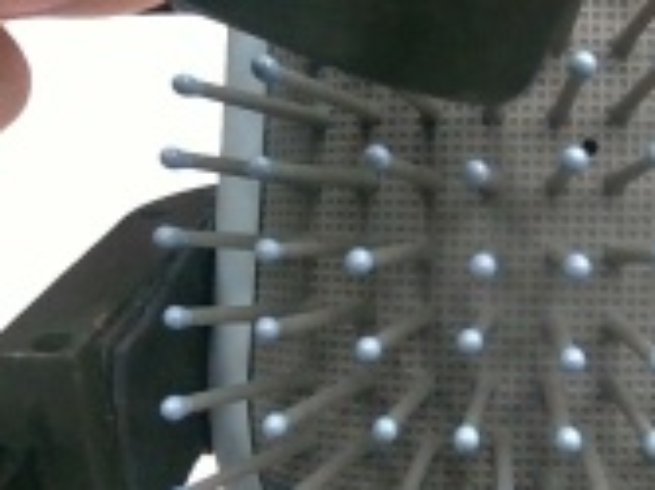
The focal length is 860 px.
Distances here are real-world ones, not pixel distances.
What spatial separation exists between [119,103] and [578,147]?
0.32 meters

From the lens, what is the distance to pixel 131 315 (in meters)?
0.07

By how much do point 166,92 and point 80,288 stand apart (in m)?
0.34

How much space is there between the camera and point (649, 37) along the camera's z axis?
0.08 m

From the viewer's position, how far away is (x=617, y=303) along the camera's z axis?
0.08m

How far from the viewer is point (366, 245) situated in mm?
79

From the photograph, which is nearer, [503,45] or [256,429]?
[503,45]

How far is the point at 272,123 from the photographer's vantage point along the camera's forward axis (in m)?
0.08

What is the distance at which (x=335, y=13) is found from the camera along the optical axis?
0.04 metres

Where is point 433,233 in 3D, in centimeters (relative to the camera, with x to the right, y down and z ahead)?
(1.0, -0.1, 8.1)

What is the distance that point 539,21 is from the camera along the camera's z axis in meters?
0.04

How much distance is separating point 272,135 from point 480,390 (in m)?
0.03

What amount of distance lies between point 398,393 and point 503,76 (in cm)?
4.7

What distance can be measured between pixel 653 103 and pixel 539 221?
16 mm

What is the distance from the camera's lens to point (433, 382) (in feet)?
0.27

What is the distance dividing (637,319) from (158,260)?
0.04 m

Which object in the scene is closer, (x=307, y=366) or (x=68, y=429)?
(x=68, y=429)

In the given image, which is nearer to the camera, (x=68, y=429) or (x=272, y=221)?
(x=68, y=429)

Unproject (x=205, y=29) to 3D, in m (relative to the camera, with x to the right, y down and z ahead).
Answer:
(-0.062, -0.113, 0.462)

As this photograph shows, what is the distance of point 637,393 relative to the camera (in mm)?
80

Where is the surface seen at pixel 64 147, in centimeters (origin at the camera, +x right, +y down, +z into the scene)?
(-9.6, -3.7, 34.1)
